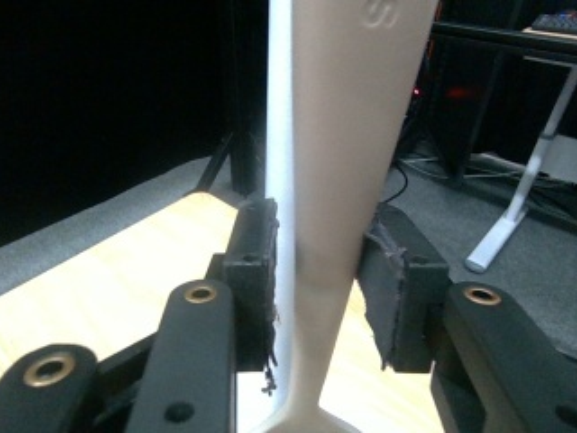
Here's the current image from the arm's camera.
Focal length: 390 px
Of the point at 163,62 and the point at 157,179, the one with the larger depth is the point at 157,179.
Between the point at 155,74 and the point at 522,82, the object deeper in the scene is the point at 522,82.
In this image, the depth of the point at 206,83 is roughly 1.62 m.
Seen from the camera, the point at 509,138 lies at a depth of 1.83 m.
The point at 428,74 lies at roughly 1.95 m from the camera.
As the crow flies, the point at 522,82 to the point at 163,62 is 1.48 m.
